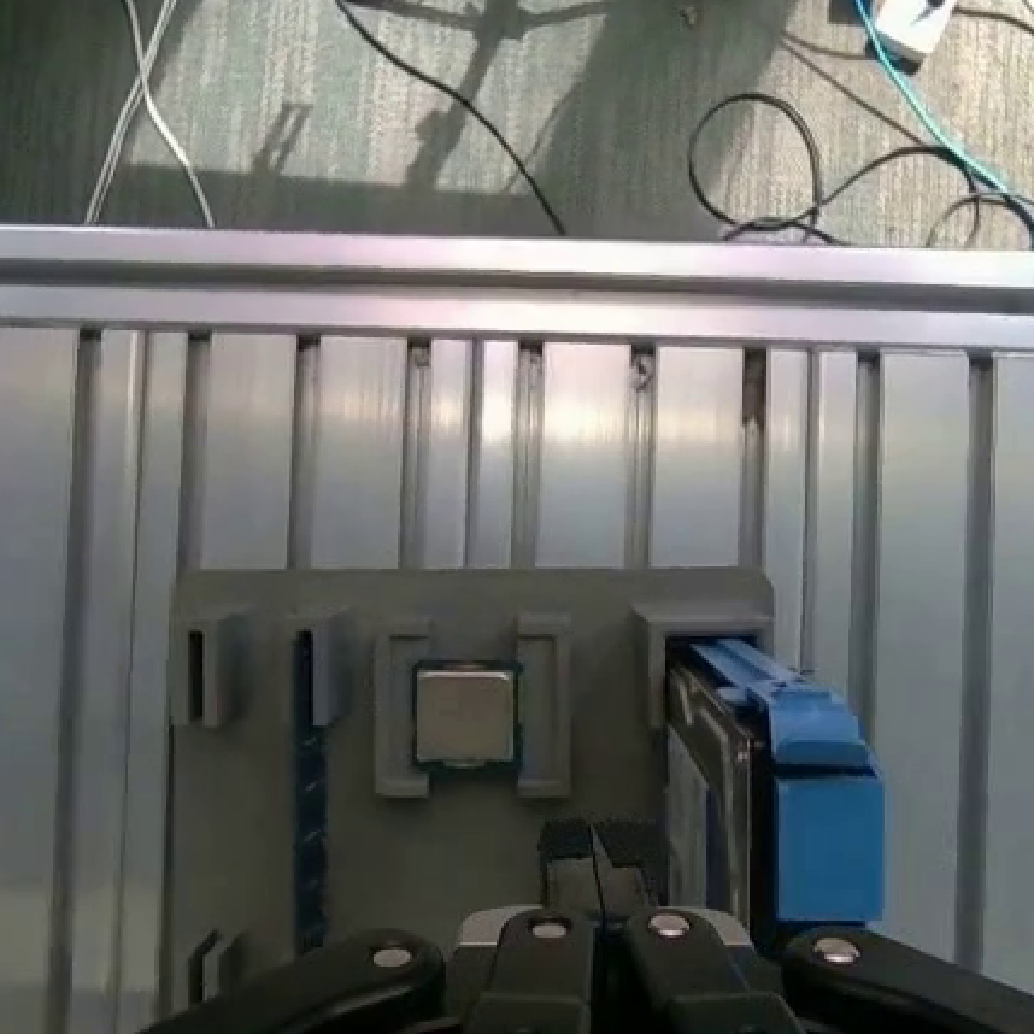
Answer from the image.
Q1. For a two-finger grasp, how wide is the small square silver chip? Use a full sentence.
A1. From the image, the width of the small square silver chip is estimated at 3.3cm.

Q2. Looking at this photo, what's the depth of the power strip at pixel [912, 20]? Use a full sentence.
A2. The power strip at pixel [912, 20] lies at roughly 116.3cm from the camera.

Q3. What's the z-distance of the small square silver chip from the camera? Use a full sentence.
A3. From the look of it, the small square silver chip is 31.6cm from the camera.

